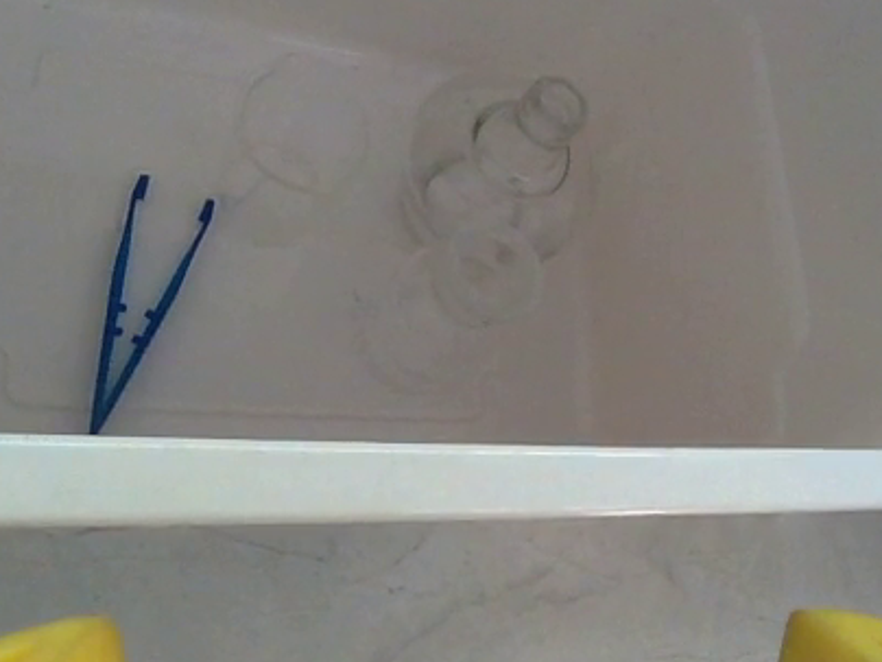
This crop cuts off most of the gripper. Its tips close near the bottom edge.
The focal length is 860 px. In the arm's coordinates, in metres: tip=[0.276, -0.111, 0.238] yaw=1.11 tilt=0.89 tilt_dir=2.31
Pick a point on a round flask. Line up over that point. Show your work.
Round flask: pixel (511, 169)
Spot straight below the gripper: (178, 652)
Error right in the image ≈ 0.102 m
Error up in the image ≈ 0.175 m
Image right, in the arm's axes = (cos(yaw), sin(yaw)) = (cos(1.11), sin(1.11)) = (0.445, 0.896)
Image up, in the arm's axes = (-sin(yaw), cos(yaw)) = (-0.896, 0.445)
Move = error right * image right + error up * image up = 0.102 * (0.445, 0.896) + 0.175 * (-0.896, 0.445) = (-0.111, 0.169) m
New position = tip + move = (0.276, -0.111) + (-0.111, 0.169) = (0.165, 0.058) m
Distance to move = sqrt((-0.111)^2 + 0.169^2) = 0.202 m
Already lined up (within 0.02 m)? 0.202 >= 0.02, so no
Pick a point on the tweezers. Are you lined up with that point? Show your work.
Tweezers: pixel (116, 302)
Spot straight below the gripper: (178, 652)
Error right in the image ≈ -0.033 m
Error up in the image ≈ 0.114 m
Image right, in the arm's axes = (cos(yaw), sin(yaw)) = (cos(1.11), sin(1.11)) = (0.445, 0.896)
Image up, in the arm's axes = (-sin(yaw), cos(yaw)) = (-0.896, 0.445)
Move = error right * image right + error up * image up = -0.033 * (0.445, 0.896) + 0.114 * (-0.896, 0.445) = (-0.117, 0.021) m
New position = tip + move = (0.276, -0.111) + (-0.117, 0.021) = (0.159, -0.090) m
Distance to move = sqrt((-0.117)^2 + 0.021^2) = 0.119 m
Lined up (within 0.02 m)? 0.119 >= 0.02, so no
